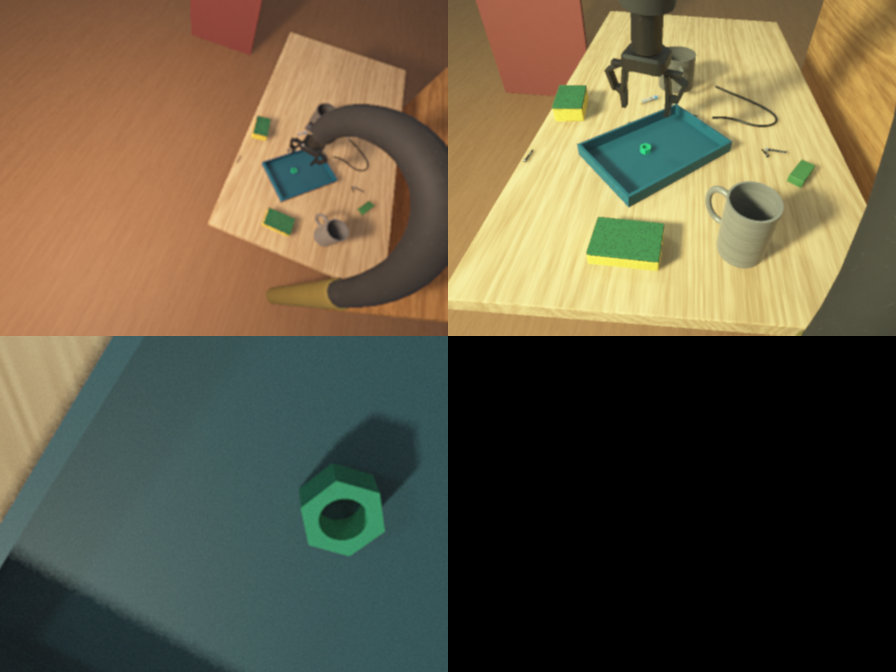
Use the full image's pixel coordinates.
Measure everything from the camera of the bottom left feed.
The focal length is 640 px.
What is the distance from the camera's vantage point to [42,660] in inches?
7.84

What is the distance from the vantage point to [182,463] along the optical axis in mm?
164

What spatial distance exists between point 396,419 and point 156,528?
0.226 feet

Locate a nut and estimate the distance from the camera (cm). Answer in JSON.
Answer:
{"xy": [351, 526], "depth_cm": 16.5}

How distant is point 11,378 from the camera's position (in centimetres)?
15.8

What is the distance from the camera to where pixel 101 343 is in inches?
6.00

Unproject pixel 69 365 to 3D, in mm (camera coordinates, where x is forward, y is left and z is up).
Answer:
(155, 37, 34)

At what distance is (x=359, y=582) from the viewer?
18.0 centimetres

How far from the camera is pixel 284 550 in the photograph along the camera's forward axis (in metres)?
0.175

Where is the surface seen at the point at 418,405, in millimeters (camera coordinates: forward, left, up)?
(153, -47, 24)

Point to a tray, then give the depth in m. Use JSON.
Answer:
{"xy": [228, 565], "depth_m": 0.179}

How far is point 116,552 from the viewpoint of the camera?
0.585 feet

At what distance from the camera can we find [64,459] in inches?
5.52
